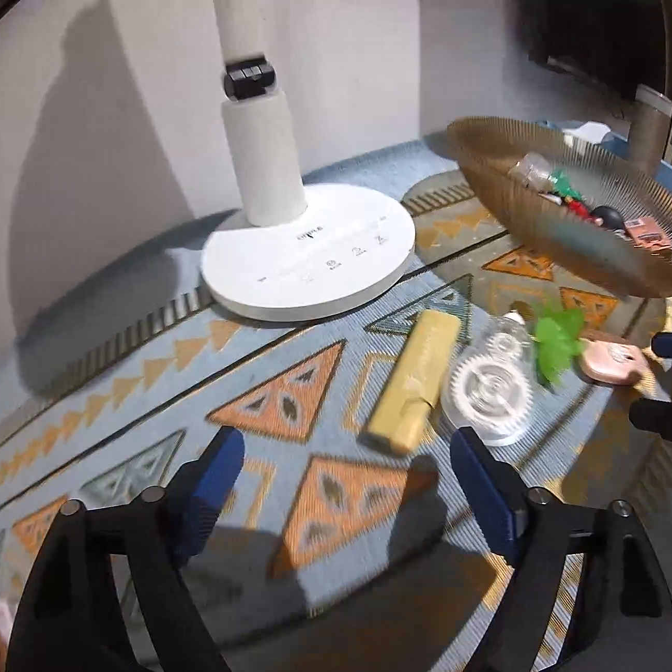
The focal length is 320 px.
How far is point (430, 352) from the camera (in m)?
0.153
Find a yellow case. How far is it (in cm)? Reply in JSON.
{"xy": [406, 402], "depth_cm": 13.8}
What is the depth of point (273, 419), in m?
0.151
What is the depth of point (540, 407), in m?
0.140
